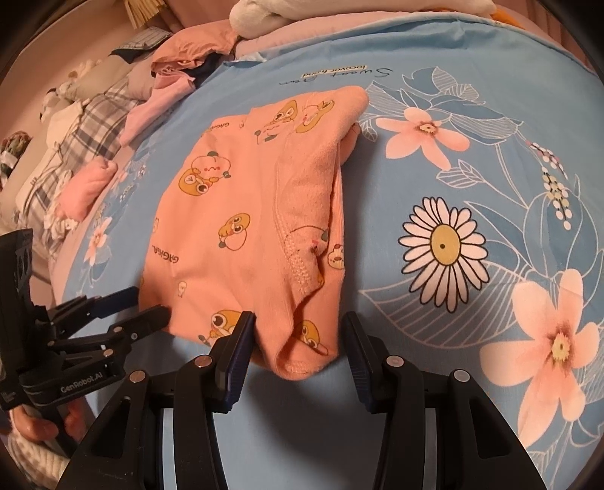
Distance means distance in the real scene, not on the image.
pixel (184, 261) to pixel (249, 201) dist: 0.064 meters.
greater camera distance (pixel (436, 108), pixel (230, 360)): Pixel (436, 108).
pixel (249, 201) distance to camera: 0.142 meters.
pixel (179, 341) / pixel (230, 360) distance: 0.101 meters.
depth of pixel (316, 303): 0.103 meters.
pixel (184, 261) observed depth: 0.152 meters.
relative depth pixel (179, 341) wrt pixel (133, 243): -0.089 meters.
